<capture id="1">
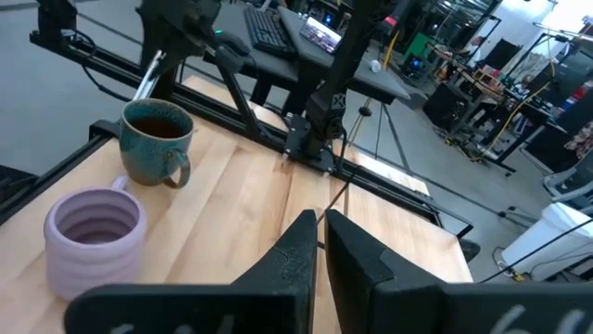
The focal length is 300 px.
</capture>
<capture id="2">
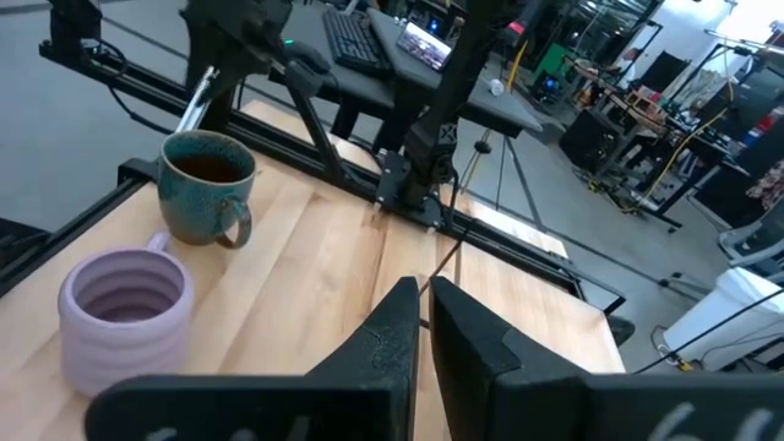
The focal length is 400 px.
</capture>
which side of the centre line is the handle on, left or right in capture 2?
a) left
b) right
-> a
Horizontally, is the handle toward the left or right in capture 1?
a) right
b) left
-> b
